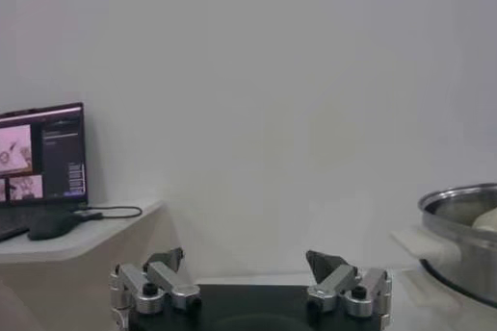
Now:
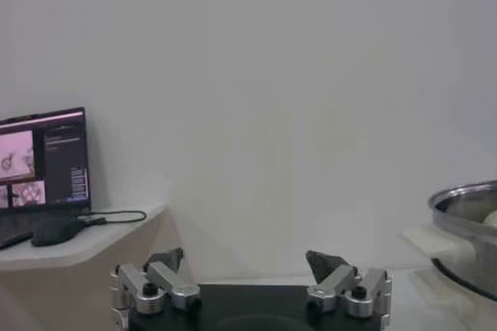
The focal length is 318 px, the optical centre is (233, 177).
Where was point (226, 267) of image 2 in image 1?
[221, 263]
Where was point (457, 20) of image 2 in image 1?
[455, 24]
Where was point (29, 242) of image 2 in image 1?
[25, 236]
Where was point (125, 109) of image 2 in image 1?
[124, 105]
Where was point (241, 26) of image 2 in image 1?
[240, 25]
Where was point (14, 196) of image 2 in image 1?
[12, 190]
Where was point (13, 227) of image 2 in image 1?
[10, 221]
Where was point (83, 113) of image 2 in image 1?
[81, 108]
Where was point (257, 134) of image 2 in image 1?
[254, 132]
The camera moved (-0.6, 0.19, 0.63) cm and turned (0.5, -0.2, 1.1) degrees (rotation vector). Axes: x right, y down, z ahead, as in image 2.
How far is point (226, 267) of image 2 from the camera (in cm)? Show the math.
Same point in image 1: (221, 263)
Lens distortion: small
Without the rotation = (221, 263) rotated by (-0.5, 0.2, -1.1) degrees = (224, 266)
Disparity in x = 224 - 226 = -2 px, too small to triangulate
Estimated depth ≈ 77.1 cm
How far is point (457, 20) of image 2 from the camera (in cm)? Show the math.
Same point in image 1: (455, 24)
Lens distortion: small
Without the rotation = (455, 24) rotated by (-0.5, 0.2, -1.1) degrees = (453, 23)
Disparity in x = 453 - 457 = -4 px, too small to triangulate
Estimated depth ≈ 64.6 cm
